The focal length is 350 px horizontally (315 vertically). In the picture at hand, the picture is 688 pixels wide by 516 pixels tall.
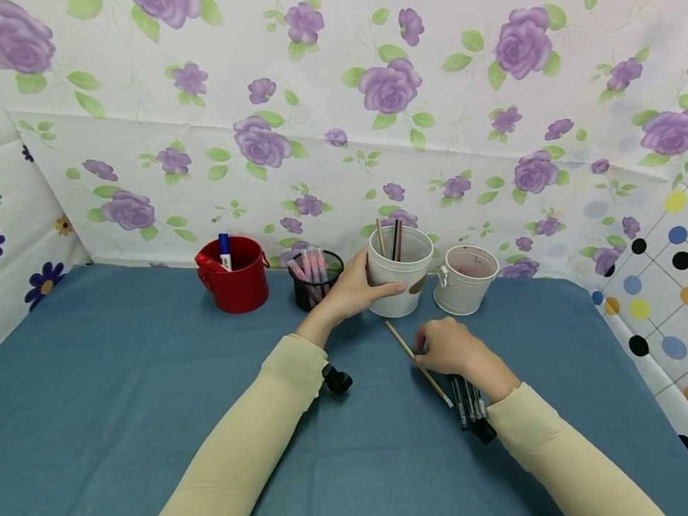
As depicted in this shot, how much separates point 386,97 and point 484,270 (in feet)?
1.229

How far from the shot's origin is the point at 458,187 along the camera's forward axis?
595mm

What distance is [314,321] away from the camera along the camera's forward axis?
1.606 ft

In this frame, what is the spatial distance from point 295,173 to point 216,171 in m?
0.121

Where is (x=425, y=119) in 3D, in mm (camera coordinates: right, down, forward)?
(125, -234, 525)

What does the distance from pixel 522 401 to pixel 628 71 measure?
53.5 cm

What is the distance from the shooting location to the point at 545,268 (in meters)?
0.712

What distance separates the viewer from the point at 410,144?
54.9cm

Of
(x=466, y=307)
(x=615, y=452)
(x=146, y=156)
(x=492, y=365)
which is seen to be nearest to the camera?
(x=492, y=365)

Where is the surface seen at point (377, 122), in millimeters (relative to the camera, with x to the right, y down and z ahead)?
(52, -227, 532)

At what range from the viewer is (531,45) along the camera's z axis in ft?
1.478

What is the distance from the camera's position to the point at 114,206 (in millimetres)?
625

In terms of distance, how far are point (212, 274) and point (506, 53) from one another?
548 mm

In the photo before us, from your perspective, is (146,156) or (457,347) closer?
(457,347)

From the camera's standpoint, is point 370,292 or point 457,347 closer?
point 457,347

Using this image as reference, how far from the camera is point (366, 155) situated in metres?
0.567

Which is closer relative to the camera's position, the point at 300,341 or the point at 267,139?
the point at 300,341

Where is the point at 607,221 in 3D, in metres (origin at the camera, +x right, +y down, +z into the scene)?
(0.504, -0.078, 0.617)

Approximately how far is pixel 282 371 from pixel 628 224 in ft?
2.137

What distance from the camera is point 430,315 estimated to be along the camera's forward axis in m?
0.643

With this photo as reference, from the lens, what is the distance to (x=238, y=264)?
0.605 m

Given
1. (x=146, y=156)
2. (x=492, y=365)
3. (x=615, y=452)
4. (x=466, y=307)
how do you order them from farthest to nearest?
1. (x=466, y=307)
2. (x=146, y=156)
3. (x=615, y=452)
4. (x=492, y=365)

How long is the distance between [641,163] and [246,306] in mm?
723
